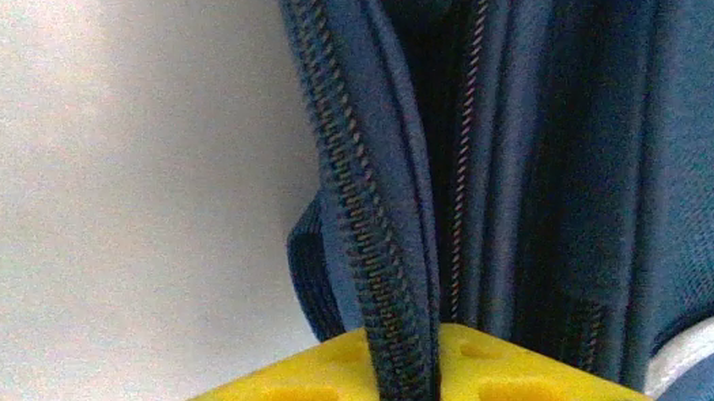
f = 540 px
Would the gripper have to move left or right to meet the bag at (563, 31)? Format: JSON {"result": "right"}
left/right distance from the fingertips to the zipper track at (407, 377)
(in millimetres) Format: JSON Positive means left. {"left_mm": 1}
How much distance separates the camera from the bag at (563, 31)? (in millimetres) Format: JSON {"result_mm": 124}
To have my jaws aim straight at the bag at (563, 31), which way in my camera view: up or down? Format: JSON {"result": "up"}
